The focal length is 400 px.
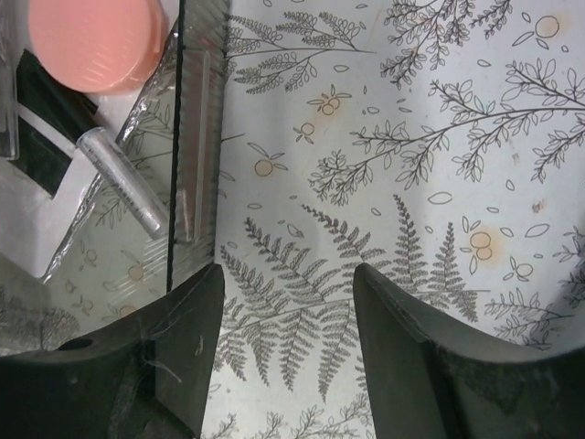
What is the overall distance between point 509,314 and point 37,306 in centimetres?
24.8

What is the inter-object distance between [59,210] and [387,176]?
0.170 m

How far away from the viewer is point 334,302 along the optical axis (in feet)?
0.640

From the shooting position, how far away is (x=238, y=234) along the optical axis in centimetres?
19.6

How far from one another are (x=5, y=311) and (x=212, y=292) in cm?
17.0

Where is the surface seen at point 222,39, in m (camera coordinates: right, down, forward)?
(-0.032, -0.083, 0.182)

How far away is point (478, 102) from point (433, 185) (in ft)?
0.131

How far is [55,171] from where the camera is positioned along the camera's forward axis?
0.670ft

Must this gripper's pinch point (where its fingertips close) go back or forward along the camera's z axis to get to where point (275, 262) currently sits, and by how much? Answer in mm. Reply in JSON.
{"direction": "forward", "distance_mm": 47}

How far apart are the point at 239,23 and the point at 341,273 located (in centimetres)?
12.6

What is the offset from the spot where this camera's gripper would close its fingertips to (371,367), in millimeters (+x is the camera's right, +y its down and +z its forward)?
(25, 23, -34)

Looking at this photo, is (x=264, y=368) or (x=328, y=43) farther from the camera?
(x=264, y=368)

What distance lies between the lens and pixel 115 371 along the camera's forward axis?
0.059 m

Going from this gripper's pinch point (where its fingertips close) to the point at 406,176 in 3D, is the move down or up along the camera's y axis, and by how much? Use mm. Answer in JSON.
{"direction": "up", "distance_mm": 39}

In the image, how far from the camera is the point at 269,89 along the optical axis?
18.4 cm

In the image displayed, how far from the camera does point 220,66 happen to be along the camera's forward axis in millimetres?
182

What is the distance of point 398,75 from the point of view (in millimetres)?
175

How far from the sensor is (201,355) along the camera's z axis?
0.112 m

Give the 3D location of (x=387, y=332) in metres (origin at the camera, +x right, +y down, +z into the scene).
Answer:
(0.023, 0.028, 0.096)

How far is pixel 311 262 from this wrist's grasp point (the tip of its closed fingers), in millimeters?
46

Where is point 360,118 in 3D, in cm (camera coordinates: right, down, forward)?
(3.1, -4.6, 18.0)

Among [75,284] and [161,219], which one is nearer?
[161,219]

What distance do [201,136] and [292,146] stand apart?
4.2 cm

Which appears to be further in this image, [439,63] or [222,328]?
[222,328]

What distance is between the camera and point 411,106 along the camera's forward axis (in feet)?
0.580
